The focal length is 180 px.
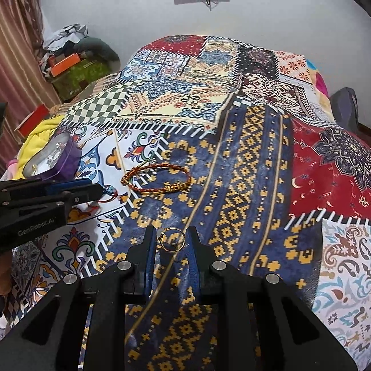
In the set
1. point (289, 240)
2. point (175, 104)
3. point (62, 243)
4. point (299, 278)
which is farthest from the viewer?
point (175, 104)

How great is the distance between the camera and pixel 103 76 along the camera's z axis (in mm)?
1332

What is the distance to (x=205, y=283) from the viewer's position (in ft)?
0.23

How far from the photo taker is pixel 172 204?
0.17m

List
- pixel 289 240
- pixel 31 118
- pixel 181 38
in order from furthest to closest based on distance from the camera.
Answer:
pixel 31 118 > pixel 181 38 > pixel 289 240

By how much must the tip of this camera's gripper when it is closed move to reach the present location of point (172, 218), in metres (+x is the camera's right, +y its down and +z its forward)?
(0.000, -0.009, 0.028)

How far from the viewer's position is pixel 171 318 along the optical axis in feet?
0.34

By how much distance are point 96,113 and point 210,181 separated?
245 mm

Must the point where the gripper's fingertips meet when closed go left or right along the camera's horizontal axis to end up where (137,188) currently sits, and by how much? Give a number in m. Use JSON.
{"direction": "left", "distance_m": 0.037}

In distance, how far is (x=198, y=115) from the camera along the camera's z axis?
203mm

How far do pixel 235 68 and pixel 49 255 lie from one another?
0.62m

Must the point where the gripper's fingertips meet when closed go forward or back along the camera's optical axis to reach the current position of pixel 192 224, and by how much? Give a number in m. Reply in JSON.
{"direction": "forward", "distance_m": 0.021}

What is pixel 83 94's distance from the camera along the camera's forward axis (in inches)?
35.58

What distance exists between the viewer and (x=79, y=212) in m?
0.17

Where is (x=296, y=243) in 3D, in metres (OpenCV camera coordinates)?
(0.083, 0.042, 0.106)

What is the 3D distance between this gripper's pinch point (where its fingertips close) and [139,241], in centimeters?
3.3

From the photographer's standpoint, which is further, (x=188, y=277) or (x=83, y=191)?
(x=83, y=191)

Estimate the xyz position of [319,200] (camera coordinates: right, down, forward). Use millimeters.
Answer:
(112, 12, 115)

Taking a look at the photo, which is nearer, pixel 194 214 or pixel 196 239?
pixel 196 239

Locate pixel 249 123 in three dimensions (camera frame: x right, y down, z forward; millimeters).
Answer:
(78, -75, 194)

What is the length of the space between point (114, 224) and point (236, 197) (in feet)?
0.39

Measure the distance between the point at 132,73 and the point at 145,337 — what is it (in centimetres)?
61.9

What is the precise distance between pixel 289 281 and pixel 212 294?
0.201 ft

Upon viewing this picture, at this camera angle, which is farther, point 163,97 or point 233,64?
point 233,64

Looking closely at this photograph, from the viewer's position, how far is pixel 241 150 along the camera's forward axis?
18.4cm

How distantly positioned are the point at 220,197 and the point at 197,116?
0.10 meters

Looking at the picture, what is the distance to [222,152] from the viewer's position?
7.55 inches
